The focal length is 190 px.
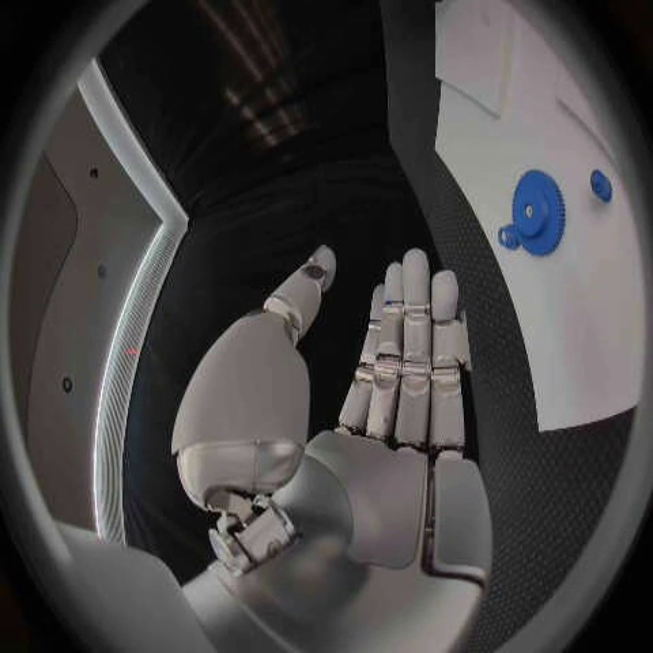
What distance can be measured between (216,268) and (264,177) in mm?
686

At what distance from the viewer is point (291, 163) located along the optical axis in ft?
3.798

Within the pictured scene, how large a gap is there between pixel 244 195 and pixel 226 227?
27.9 centimetres

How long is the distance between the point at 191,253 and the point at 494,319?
184.6 centimetres

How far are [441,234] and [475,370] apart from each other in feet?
0.689

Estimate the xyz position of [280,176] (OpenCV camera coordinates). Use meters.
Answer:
(-0.366, -0.911, 1.199)

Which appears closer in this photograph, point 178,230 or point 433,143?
point 433,143

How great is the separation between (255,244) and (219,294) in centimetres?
32.6

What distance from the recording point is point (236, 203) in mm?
1273

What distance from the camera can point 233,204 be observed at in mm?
1281

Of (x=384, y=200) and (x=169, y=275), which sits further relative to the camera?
(x=169, y=275)

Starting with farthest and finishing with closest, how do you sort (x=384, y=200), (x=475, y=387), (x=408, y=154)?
(x=384, y=200)
(x=408, y=154)
(x=475, y=387)

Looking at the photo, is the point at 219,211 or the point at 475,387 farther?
the point at 219,211

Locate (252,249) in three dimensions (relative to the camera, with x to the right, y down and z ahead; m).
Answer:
(-0.466, -0.374, 1.029)

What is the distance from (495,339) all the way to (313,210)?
1.019 m

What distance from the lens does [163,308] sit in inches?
47.13

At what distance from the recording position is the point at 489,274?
0.605ft

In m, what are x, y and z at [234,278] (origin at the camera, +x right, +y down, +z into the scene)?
(-0.560, -0.231, 1.000)

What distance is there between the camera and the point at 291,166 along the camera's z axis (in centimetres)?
117.3

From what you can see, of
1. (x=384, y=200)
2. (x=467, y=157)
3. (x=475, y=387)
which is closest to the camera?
(x=467, y=157)

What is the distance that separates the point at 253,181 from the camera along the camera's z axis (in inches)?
49.12

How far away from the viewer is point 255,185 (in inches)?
49.91

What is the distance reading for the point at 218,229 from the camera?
1.239 metres
